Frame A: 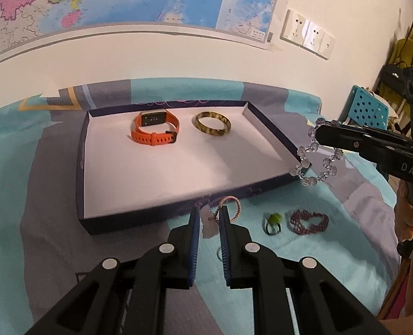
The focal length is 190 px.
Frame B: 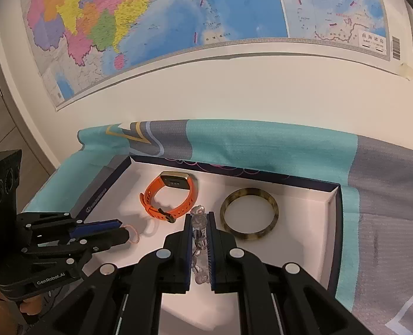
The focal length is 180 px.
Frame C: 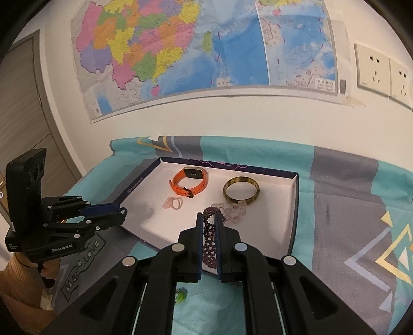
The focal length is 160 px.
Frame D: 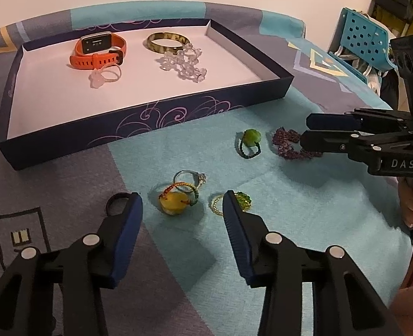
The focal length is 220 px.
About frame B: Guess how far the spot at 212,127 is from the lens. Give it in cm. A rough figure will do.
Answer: 27 cm or so.
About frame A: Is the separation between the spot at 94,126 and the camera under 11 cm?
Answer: No.
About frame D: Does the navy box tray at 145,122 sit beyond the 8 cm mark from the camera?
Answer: Yes.
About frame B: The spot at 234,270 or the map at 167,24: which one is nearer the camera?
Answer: The spot at 234,270 is closer to the camera.
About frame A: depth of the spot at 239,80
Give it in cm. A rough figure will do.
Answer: 41 cm from the camera.
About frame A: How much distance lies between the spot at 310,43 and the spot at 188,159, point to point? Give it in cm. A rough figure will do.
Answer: Roughly 50 cm.
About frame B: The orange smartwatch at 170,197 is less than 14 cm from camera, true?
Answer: No.
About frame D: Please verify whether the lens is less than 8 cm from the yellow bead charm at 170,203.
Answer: No.
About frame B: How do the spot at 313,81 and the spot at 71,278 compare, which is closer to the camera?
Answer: The spot at 71,278.
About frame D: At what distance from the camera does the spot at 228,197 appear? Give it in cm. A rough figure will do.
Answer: Approximately 11 cm.
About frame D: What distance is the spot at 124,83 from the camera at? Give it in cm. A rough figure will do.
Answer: It's 20 cm away.
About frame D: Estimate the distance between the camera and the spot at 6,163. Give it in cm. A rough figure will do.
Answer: 12 cm or so.
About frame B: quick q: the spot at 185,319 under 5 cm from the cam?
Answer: No.
